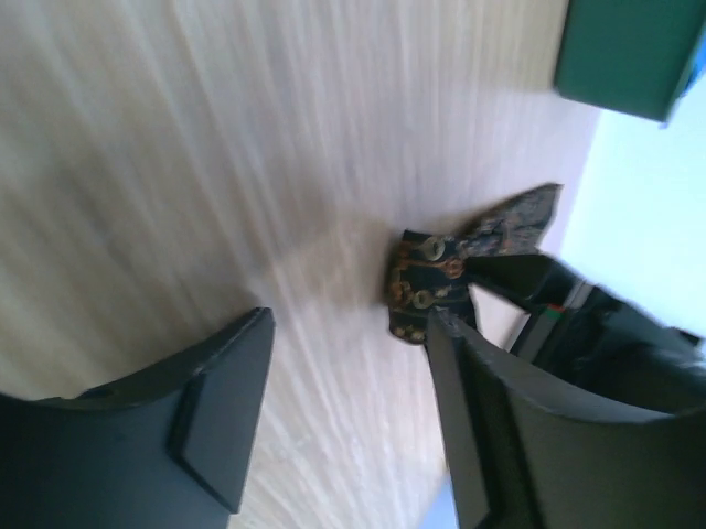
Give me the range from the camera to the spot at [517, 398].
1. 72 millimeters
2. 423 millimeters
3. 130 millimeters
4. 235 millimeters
1

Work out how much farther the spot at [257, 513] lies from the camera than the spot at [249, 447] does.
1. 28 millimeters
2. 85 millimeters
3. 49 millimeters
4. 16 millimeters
2

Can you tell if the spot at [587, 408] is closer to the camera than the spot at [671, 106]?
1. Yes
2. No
1

